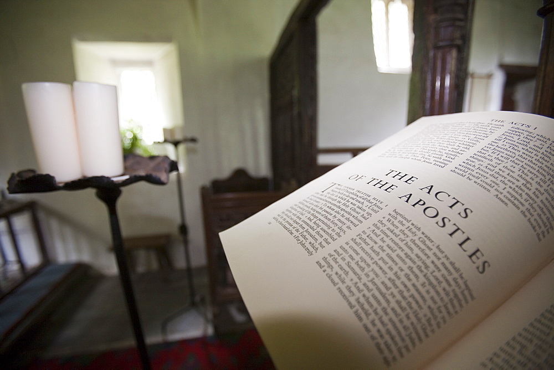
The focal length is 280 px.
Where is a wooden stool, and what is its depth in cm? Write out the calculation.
Position in the image: (149, 245)
Edges: (123, 243), (167, 251)
Apparent size = sqrt((167 - 123)^2 + (251 - 243)^2) = 45 px
Physical size ≈ 31.2 cm
Distance from the camera = focal length * physical size / apparent size = 280 * 31.2 / 45 = 194.1 cm
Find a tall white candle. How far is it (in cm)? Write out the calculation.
Position in the image: (52, 128)
Edges: (41, 82), (65, 181)
Apparent size = sqrt((65 - 41)^2 + (181 - 82)^2) = 102 px
Physical size ≈ 23.4 cm
Distance from the camera = focal length * physical size / apparent size = 280 * 23.4 / 102 = 64.2 cm
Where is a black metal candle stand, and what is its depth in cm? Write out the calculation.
Position in the image: (183, 229)
Edges: (166, 335), (179, 139)
Apparent size = sqrt((179 - 166)^2 + (335 - 139)^2) = 196 px
Physical size ≈ 115.3 cm
Distance from the camera = focal length * physical size / apparent size = 280 * 115.3 / 196 = 164.7 cm
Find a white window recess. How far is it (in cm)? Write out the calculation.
Position in the image: (137, 81)
Edges: (73, 39), (183, 122)
Apparent size = sqrt((183 - 73)^2 + (122 - 39)^2) = 138 px
Physical size ≈ 107.1 cm
Distance from the camera = focal length * physical size / apparent size = 280 * 107.1 / 138 = 217.3 cm
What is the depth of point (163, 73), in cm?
217.2
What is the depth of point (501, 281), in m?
0.47
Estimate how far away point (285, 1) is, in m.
2.19
